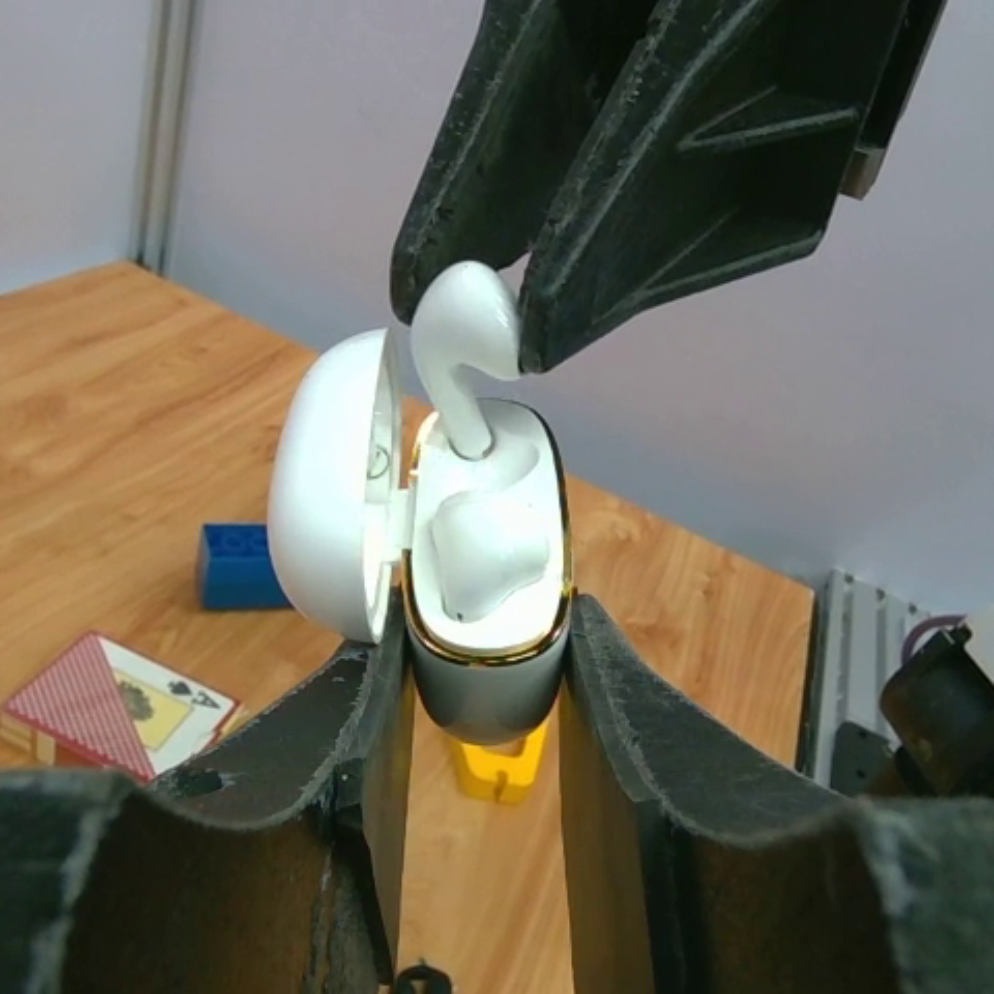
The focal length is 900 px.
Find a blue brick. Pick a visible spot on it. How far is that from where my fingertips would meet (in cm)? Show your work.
Where the fingertips would meet: at (492, 610), depth ≈ 14.9 cm
Blue brick: at (237, 578), depth ≈ 51.2 cm
Forward = object depth − fingertip depth = 51.2 − 14.9 = 36.3 cm
Right of the fingertips ≈ -14.9 cm
Down from the fingertips ≈ 2.5 cm
Total distance = √(forward² + right² + down²) = √(36.3² + (-14.9)² + 2.5²) = 39.3 cm
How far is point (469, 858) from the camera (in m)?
0.44
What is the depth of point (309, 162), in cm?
80.9
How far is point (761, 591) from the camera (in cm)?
72.9
